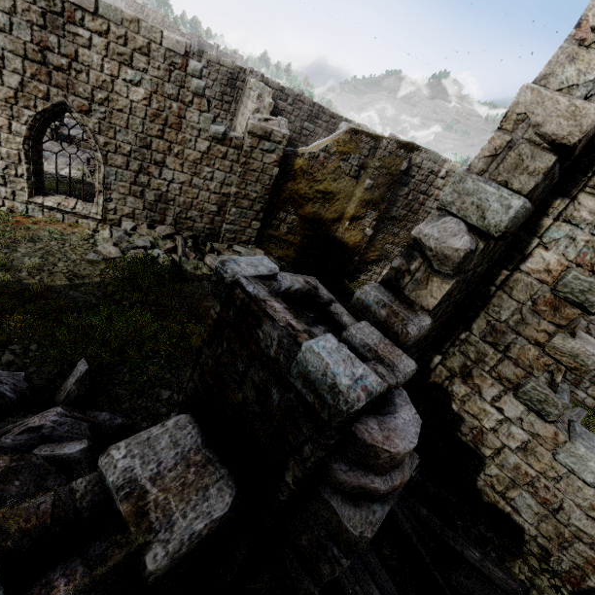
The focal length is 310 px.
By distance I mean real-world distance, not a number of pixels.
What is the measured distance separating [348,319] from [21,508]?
2462 mm

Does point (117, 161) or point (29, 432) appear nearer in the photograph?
point (29, 432)

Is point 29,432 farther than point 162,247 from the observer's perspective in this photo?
No

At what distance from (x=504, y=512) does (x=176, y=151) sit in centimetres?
1277

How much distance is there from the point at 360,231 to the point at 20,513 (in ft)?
42.8

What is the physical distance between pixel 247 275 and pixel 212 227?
34.6 ft

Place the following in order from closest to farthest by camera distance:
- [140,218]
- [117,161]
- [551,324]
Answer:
1. [551,324]
2. [117,161]
3. [140,218]

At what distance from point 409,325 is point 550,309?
383cm

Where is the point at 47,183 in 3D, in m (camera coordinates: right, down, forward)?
(-9.94, -4.56, 12.35)

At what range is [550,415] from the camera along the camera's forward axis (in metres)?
5.39

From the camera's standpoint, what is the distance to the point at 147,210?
11.1m

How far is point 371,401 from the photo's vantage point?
6.10 feet

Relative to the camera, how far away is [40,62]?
828 centimetres

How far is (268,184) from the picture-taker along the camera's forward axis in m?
11.2

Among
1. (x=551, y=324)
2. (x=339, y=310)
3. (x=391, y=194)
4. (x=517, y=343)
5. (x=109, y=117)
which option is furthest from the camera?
(x=391, y=194)

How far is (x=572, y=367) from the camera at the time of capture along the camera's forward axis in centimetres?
514

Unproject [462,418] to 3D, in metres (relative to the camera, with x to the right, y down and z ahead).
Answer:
(3.40, 2.48, 6.43)

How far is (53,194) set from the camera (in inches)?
409

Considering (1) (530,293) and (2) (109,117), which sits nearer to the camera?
(1) (530,293)

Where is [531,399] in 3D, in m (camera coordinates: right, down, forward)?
(4.16, 1.80, 5.54)

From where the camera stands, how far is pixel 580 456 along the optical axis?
17.1 feet

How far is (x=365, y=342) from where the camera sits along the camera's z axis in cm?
268

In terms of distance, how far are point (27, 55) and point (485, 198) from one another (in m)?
11.6
